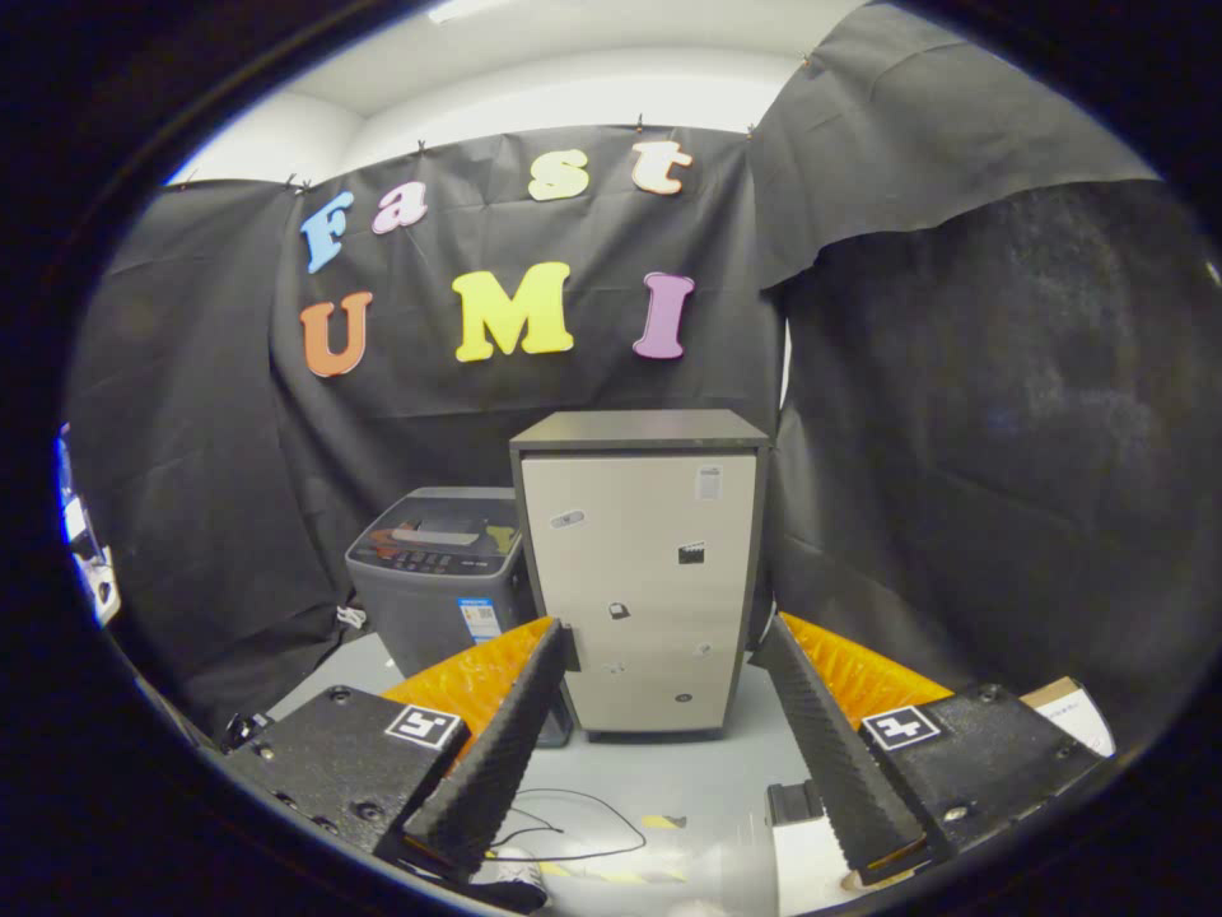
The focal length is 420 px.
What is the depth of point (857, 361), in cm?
77.7
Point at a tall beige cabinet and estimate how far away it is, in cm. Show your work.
Pixel: (640, 580)
Opposite edges: (528, 573), (759, 573)
Span in the image = 759 − 528 = 231 px
Physical span ≈ 38.3 cm
Depth = focal length × physical span ÷ span in the image = 420 × 38.3 ÷ 231 = 69.6 cm
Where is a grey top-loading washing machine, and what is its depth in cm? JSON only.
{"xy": [435, 580], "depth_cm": 63.1}
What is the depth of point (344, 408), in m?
1.060
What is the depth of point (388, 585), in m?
0.649
